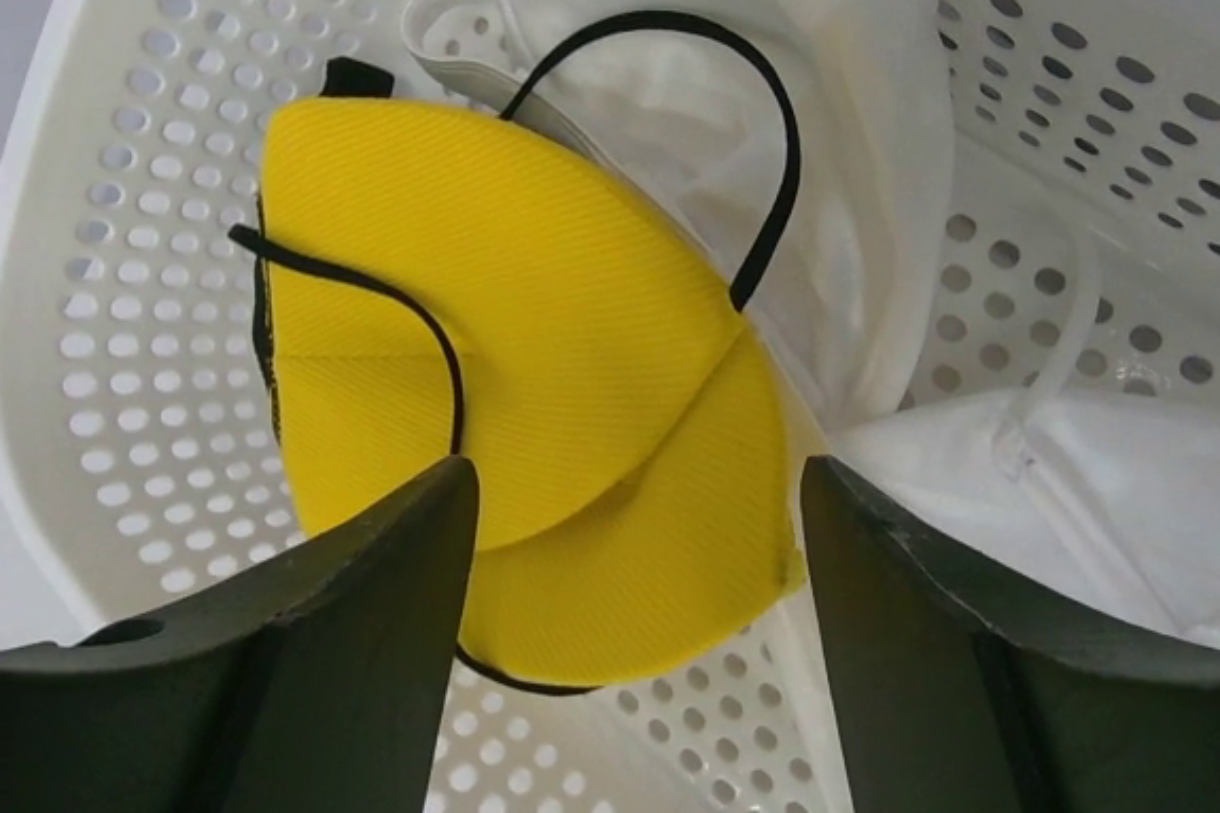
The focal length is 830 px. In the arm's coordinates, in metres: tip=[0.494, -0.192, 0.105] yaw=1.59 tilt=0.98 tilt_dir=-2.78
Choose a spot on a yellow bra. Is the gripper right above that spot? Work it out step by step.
Yellow bra: at (599, 374)
Where the gripper would land: (715, 457)
Gap right in the picture: about -0.030 m
Gap up in the picture: about 0.018 m
Picture right, in the arm's axes = (cos(yaw), sin(yaw)) = (cos(1.59), sin(1.59)) = (-0.019, 1.000)
Picture up, in the arm's axes = (-sin(yaw), cos(yaw)) = (-1.000, -0.019)
Move = gap right * picture right + gap up * picture up = -0.030 * (-0.019, 1.000) + 0.018 * (-1.000, -0.019) = (-0.017, -0.030) m
Goal = tip + move = (0.494, -0.192) + (-0.017, -0.030) = (0.477, -0.222) m
Distance to move = sqrt((-0.017)^2 + (-0.030)^2) = 0.034 m
Lined up (within 0.02 m)? 0.034 >= 0.02, so no
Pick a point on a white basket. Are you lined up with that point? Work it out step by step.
White basket: at (1146, 88)
Where the gripper would land: (715, 457)
Gap right in the picture: about 0.081 m
Gap up in the picture: about 0.063 m
Picture right, in the arm's axes = (cos(yaw), sin(yaw)) = (cos(1.59), sin(1.59)) = (-0.019, 1.000)
Picture up, in the arm's axes = (-sin(yaw), cos(yaw)) = (-1.000, -0.019)
Move = gap right * picture right + gap up * picture up = 0.081 * (-0.019, 1.000) + 0.063 * (-1.000, -0.019) = (-0.065, 0.080) m
Goal = tip + move = (0.494, -0.192) + (-0.065, 0.080) = (0.429, -0.112) m
Distance to move = sqrt((-0.065)^2 + 0.080^2) = 0.103 m
Lined up (within 0.02 m)? 0.103 >= 0.02, so no
